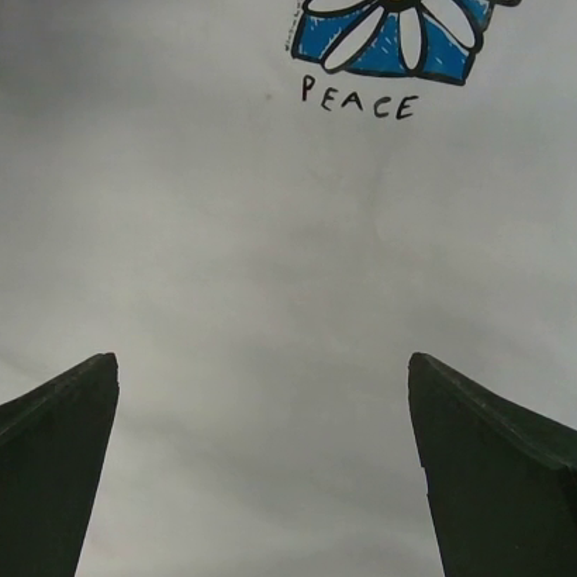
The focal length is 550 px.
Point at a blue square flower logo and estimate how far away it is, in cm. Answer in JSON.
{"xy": [386, 14], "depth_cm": 21.6}
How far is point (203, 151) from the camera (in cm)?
24.6
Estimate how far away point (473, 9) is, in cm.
20.5
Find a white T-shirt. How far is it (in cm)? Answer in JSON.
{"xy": [261, 176], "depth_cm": 23.8}
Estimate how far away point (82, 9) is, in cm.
26.3
